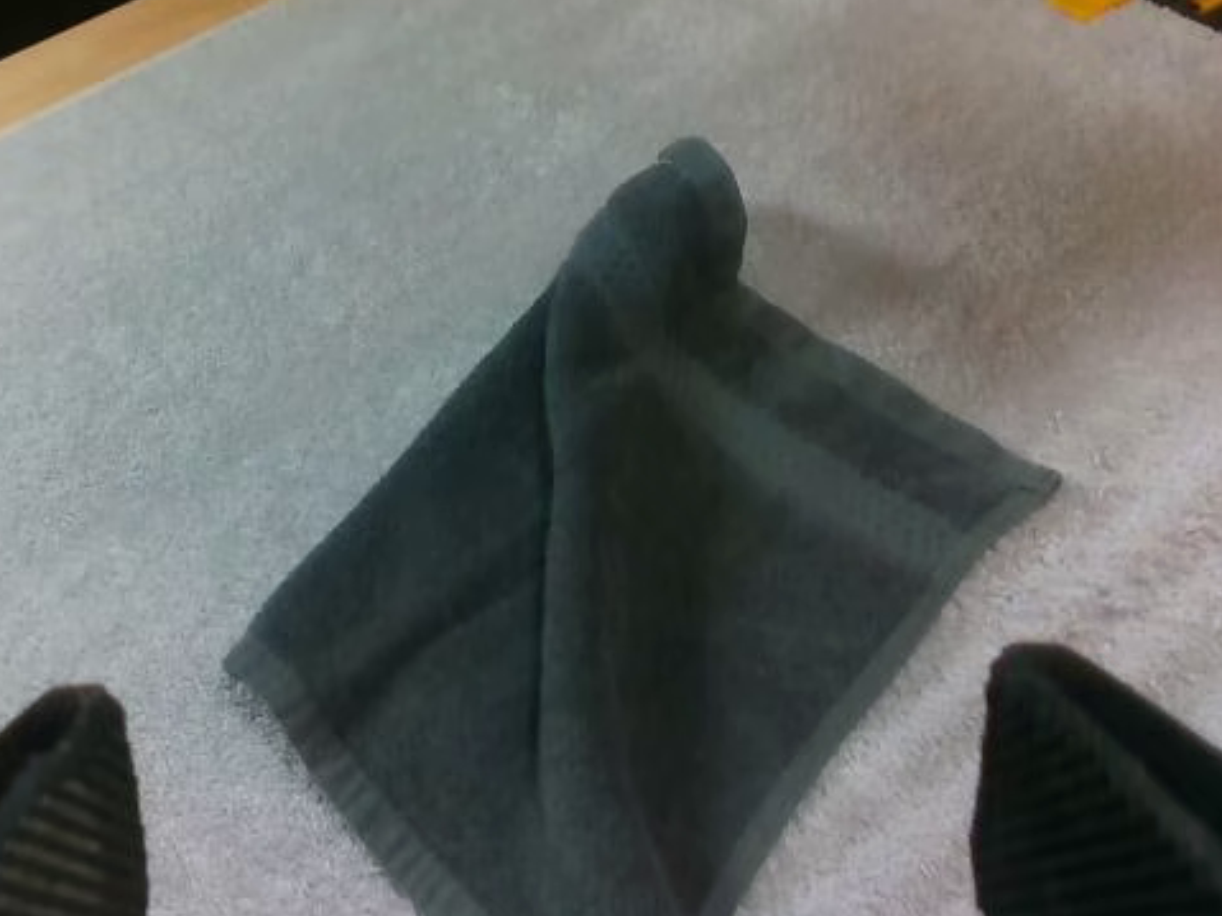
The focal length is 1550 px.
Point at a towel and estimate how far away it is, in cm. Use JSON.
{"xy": [567, 667], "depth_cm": 47.4}
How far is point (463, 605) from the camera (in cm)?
49.2
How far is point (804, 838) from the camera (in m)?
0.438
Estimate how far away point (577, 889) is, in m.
0.429
